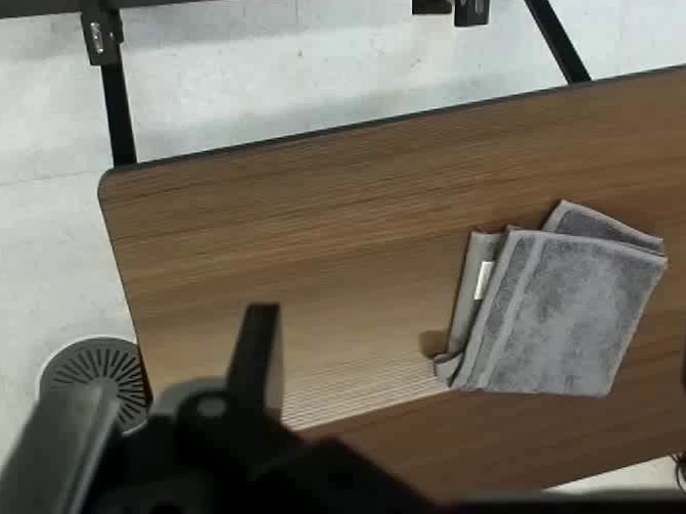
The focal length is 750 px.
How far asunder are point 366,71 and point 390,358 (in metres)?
0.724

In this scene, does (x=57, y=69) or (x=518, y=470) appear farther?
(x=57, y=69)

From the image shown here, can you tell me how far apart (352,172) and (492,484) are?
430 mm

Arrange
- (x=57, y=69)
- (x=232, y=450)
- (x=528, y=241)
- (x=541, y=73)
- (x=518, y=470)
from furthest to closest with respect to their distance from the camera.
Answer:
(x=541, y=73) → (x=57, y=69) → (x=518, y=470) → (x=528, y=241) → (x=232, y=450)

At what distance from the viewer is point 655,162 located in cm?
70.4

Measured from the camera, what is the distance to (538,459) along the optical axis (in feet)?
2.801

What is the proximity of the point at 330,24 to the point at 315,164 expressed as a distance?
723 mm

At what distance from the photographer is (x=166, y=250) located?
2.036 feet

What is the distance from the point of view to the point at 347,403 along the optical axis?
2.465 feet

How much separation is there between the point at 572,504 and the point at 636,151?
661mm

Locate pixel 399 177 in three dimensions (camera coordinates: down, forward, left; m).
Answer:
(-0.070, 0.650, -0.049)

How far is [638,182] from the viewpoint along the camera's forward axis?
0.710 meters

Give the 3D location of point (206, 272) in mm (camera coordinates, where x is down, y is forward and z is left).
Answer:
(13, 641, 116)

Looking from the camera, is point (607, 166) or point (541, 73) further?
point (541, 73)

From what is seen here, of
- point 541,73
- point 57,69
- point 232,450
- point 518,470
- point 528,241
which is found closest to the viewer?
point 232,450

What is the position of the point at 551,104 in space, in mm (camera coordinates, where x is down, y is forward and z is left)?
(-134, 654, -184)

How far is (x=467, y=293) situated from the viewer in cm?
71.5

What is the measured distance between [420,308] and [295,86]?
27.55 inches

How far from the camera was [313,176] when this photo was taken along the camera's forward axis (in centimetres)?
62.8

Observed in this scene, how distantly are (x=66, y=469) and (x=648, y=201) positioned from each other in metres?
0.711

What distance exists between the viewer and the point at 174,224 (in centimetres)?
61.2

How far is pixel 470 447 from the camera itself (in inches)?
32.34
